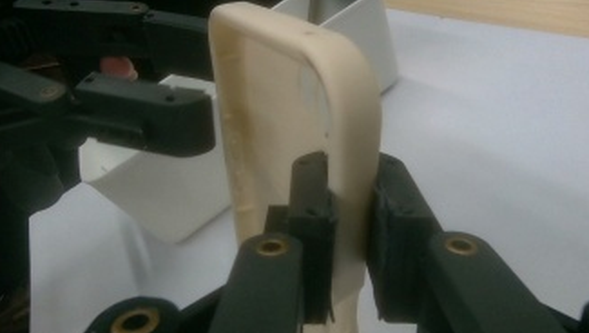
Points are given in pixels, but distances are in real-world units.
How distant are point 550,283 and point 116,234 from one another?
354mm

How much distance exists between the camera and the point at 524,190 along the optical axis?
0.782 feet

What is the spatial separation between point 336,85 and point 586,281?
0.193 metres

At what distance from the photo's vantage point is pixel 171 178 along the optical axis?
30.1cm

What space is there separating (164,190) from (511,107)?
0.887 ft

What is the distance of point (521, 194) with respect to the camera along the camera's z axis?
23.7 centimetres

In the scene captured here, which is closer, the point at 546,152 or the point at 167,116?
the point at 167,116

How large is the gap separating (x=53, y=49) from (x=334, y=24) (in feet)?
0.654

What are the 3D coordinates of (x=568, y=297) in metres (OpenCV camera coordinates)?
(0.135, 0.065, 0.190)

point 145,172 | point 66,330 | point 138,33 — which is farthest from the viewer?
point 66,330

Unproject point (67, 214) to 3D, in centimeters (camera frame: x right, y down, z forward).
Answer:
(-25.3, 5.3, 44.9)

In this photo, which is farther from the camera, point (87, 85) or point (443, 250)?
point (87, 85)

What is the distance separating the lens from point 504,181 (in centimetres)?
24.8

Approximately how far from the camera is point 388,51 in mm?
342

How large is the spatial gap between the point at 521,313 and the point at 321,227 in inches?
1.28

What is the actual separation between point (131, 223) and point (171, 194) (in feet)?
0.345

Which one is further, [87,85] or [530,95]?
[530,95]

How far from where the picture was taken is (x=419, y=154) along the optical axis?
29.4cm

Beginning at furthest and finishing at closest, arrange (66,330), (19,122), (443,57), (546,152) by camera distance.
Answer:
(443,57) → (66,330) → (546,152) → (19,122)

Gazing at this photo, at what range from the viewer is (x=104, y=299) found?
0.328 m

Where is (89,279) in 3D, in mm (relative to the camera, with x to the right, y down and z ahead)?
(-180, 100, 354)

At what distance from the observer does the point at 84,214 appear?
43.5cm

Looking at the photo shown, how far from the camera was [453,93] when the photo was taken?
325mm
